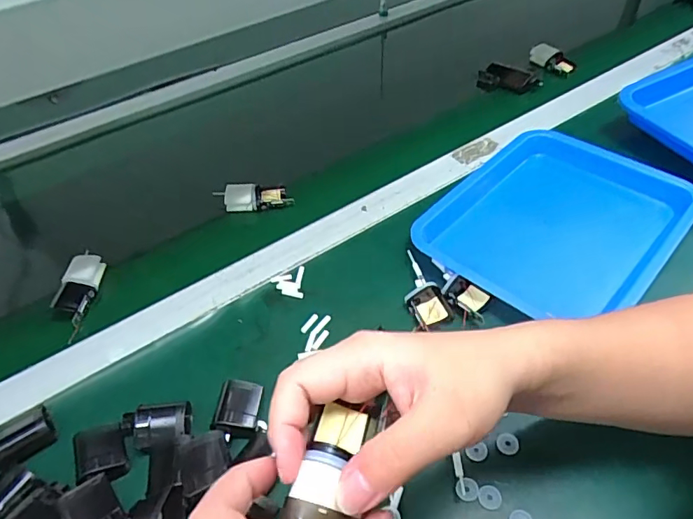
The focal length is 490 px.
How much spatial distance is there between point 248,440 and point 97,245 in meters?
1.032

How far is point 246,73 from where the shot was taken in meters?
0.872

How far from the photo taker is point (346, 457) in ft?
0.752

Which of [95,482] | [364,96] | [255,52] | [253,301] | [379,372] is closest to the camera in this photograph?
[379,372]

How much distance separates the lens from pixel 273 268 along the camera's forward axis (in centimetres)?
55.5

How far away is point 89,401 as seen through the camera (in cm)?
44.3

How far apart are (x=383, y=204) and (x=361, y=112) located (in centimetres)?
77.9

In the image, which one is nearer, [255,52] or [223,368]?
[223,368]

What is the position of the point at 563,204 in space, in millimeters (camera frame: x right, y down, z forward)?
(280, -71, 636)

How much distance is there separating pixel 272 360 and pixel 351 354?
0.239 metres

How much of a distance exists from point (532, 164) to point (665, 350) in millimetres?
376

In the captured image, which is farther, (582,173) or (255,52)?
(255,52)

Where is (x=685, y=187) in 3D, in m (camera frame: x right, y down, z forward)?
(0.379, -0.080, 0.550)

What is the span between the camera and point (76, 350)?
48.6 centimetres

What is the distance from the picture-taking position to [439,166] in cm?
65.3

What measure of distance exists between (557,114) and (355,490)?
717 mm

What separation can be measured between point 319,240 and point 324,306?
104 millimetres

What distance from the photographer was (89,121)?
2.784ft

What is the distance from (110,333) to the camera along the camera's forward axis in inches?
19.53

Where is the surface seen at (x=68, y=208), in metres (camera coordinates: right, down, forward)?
(-0.631, -0.115, 1.120)

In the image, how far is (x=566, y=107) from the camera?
76.7cm

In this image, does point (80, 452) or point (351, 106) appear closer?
point (80, 452)

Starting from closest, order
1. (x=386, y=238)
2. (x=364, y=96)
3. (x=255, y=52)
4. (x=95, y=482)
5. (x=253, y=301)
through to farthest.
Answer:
1. (x=95, y=482)
2. (x=253, y=301)
3. (x=386, y=238)
4. (x=255, y=52)
5. (x=364, y=96)
